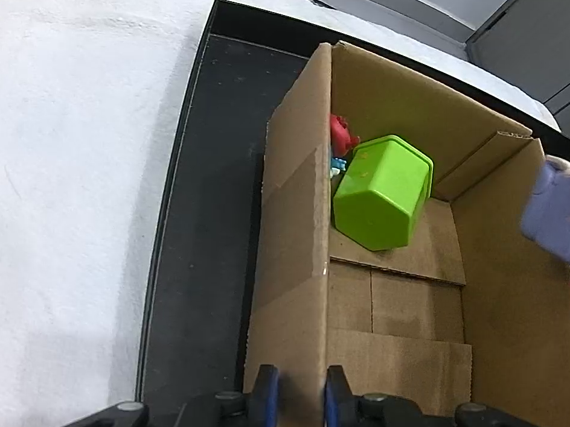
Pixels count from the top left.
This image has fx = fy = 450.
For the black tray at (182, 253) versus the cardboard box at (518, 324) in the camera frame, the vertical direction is up.
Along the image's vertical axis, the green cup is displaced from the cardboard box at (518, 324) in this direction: up.
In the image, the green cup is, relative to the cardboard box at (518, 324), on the left.
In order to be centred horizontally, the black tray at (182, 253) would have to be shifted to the right.
